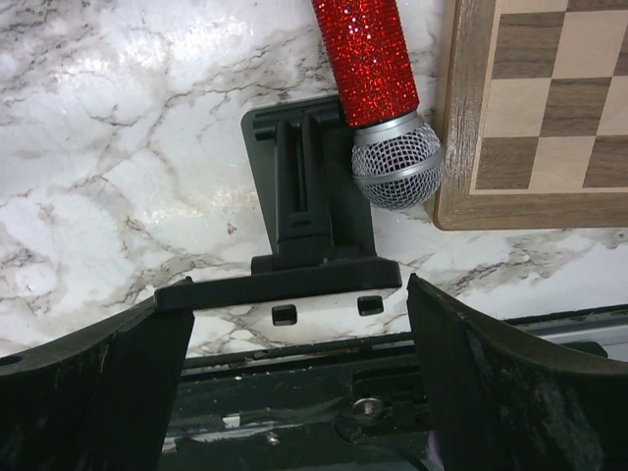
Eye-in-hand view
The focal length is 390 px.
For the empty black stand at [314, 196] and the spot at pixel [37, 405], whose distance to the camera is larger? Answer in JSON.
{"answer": "empty black stand at [314, 196]"}
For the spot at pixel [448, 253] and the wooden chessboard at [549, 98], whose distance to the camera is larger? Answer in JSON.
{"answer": "spot at pixel [448, 253]"}
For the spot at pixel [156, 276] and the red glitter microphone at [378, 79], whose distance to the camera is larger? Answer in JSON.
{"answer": "spot at pixel [156, 276]"}
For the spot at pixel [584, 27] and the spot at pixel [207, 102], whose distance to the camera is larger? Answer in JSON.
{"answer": "spot at pixel [207, 102]"}
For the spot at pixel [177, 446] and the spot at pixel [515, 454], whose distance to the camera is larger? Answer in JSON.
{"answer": "spot at pixel [177, 446]"}
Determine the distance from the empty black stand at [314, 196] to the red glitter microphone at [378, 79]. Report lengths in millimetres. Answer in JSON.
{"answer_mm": 64}
